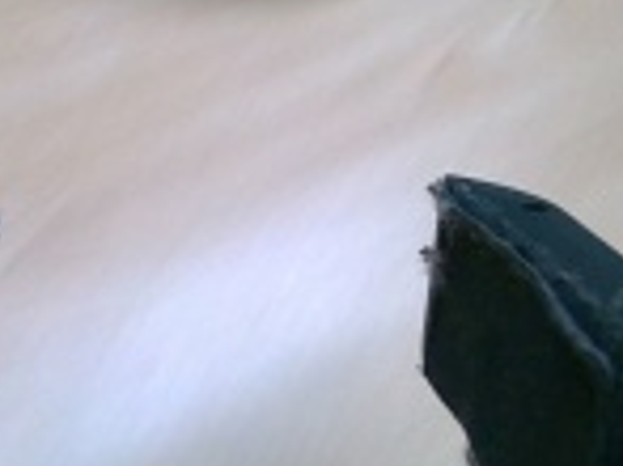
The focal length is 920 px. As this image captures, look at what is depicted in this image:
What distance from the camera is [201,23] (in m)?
0.247

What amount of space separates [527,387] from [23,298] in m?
0.120

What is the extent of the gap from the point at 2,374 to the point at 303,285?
6.5 cm

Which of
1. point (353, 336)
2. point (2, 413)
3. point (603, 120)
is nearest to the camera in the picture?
point (2, 413)

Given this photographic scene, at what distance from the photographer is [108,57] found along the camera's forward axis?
0.757 ft

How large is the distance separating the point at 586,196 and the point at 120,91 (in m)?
0.113

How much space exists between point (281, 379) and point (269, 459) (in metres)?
0.017

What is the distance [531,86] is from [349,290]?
3.49 inches

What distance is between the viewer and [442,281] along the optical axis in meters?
0.104

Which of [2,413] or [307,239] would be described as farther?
[307,239]

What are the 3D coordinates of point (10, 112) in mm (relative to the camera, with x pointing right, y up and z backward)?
(-72, 29, -212)

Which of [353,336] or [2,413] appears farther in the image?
[353,336]

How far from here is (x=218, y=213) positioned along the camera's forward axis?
8.10 inches

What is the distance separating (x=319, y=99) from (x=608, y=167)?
0.070 metres

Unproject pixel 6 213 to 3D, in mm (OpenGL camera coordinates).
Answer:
(-67, 4, -193)

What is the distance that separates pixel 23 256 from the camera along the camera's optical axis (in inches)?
7.35

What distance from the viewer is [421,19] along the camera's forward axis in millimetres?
265

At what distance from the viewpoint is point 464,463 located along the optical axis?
179 mm

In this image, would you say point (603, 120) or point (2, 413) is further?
point (603, 120)

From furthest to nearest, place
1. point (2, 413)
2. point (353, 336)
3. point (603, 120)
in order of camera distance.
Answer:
1. point (603, 120)
2. point (353, 336)
3. point (2, 413)

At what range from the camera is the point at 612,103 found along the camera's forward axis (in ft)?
0.839

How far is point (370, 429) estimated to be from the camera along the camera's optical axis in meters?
0.179

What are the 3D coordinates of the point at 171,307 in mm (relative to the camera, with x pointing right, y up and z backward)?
(-29, -15, -187)
